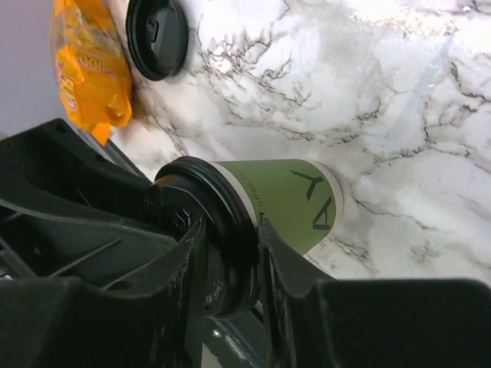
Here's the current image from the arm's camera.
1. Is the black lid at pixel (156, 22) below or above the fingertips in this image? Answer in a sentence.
The black lid at pixel (156, 22) appears above the fingertips in the image.
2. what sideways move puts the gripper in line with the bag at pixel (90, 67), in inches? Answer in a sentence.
The lateral move that lines the hand up with the bag at pixel (90, 67) is 6.9 in to the left.
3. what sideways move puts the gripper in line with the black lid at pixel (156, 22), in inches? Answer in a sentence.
The lateral move that lines the hand up with the black lid at pixel (156, 22) is 3.6 in to the left.
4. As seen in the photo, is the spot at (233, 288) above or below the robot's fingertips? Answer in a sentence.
In the photo, the spot at (233, 288) is below the robot's fingertips.
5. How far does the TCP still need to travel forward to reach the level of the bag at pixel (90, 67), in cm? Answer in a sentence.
The axial distance from the jaws to the bag at pixel (90, 67) is 25.0 cm.
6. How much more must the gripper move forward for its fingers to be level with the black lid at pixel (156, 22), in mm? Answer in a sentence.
To be level with the black lid at pixel (156, 22), the gripper must still advance 263 mm.
